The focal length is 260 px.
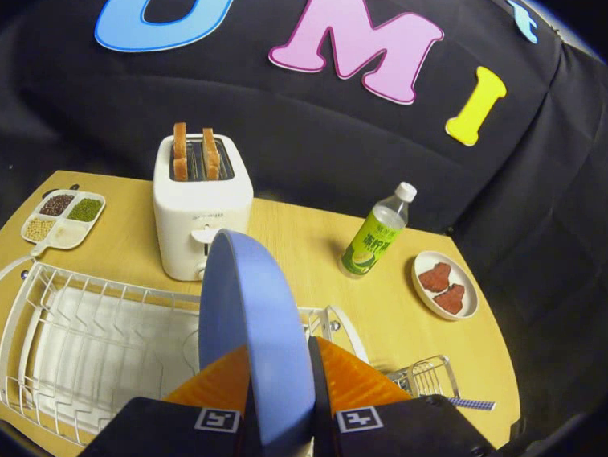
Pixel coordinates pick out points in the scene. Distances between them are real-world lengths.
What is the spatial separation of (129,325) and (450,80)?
0.852 meters

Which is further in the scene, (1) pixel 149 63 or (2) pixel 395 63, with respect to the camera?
(2) pixel 395 63

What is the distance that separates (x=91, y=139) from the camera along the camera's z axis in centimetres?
43.2

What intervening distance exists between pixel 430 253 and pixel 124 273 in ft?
2.040

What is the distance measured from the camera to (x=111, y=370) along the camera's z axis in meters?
0.196

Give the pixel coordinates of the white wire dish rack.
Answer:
(91, 340)

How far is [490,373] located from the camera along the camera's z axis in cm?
36.1

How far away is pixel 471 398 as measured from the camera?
305mm

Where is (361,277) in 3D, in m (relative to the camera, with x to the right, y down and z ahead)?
(0.106, 0.101, 0.466)

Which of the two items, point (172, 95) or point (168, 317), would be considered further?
point (172, 95)

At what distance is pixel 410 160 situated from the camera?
0.660 metres

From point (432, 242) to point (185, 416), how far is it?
0.731m

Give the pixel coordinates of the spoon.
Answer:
(471, 403)

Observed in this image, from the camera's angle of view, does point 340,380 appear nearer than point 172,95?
Yes

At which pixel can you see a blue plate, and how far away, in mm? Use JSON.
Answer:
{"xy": [251, 324], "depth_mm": 96}

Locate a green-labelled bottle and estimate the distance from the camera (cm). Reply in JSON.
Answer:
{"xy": [377, 234], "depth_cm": 39.7}

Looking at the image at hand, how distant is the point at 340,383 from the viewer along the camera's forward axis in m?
0.088

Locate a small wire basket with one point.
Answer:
[430,376]

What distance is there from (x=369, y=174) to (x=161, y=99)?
0.541m

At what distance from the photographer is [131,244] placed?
1.175 ft

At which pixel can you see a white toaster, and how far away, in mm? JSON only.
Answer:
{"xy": [201, 207], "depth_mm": 265}

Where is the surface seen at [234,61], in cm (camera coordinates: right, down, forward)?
(-12.7, -37.3, 39.8)

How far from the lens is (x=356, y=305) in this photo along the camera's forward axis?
0.416m
